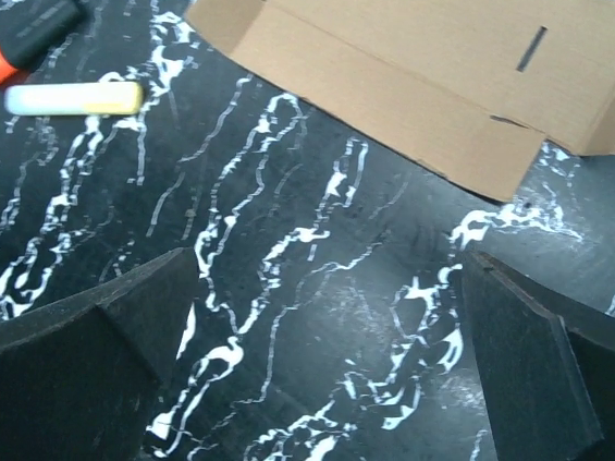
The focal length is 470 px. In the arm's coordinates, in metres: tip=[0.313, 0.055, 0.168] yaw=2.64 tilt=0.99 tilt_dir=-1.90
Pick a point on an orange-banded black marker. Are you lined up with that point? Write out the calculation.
Orange-banded black marker: at (11, 55)
Spot straight below the gripper: (397, 254)
Offset right in the image ≈ -0.298 m
Offset up in the image ≈ 0.156 m
Image right, in the arm's axes = (cos(yaw), sin(yaw)) = (cos(2.64), sin(2.64)) = (-0.877, 0.481)
Image up, in the arm's axes = (-sin(yaw), cos(yaw)) = (-0.481, -0.877)
Move = offset right × image right + offset up × image up = -0.298 × (-0.877, 0.481) + 0.156 × (-0.481, -0.877) = (0.186, -0.280) m
Goal = tip + move = (0.313, 0.055) + (0.186, -0.280) = (0.499, -0.225) m
Distance to move = √(0.186² + (-0.280)²) = 0.336 m
Lined up (within 0.02 m)? 0.336 ≥ 0.02, so no
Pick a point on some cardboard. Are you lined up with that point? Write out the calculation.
Cardboard: at (440, 36)
Spot straight below the gripper: (397, 254)
Offset right in the image ≈ 0.031 m
Offset up in the image ≈ 0.137 m
Image right, in the arm's axes = (cos(yaw), sin(yaw)) = (cos(2.64), sin(2.64)) = (-0.877, 0.481)
Image up, in the arm's axes = (-sin(yaw), cos(yaw)) = (-0.481, -0.877)
Move = offset right × image right + offset up × image up = 0.031 × (-0.877, 0.481) + 0.137 × (-0.481, -0.877) = (-0.093, -0.105) m
Goal = tip + move = (0.313, 0.055) + (-0.093, -0.105) = (0.220, -0.050) m
Distance to move = √((-0.093)² + (-0.105)²) = 0.140 m
Lined up (within 0.02 m)? 0.140 ≥ 0.02, so no
